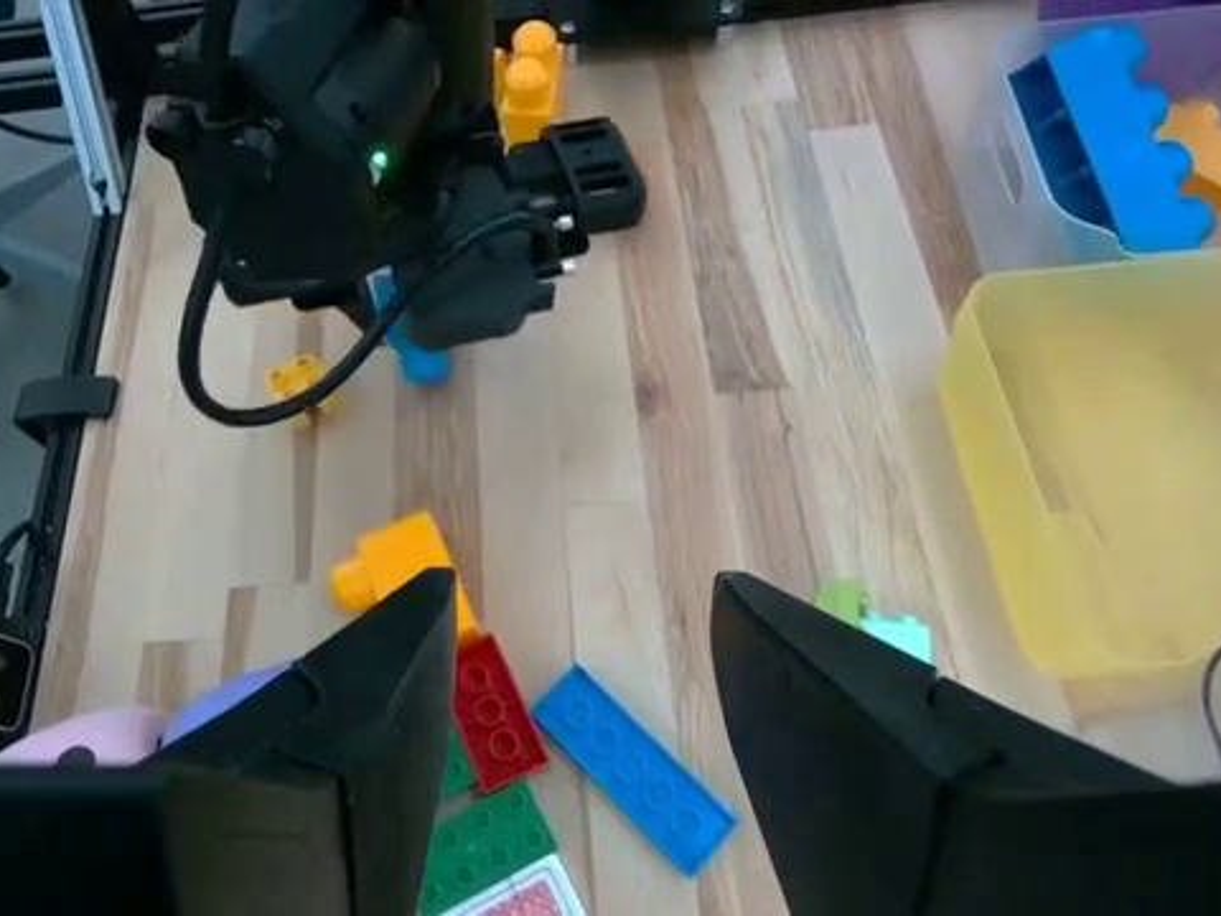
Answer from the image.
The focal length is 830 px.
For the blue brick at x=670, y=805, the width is 3.1 cm.
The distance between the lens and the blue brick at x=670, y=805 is 35.6 cm.
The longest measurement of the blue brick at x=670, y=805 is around 9.5 cm.
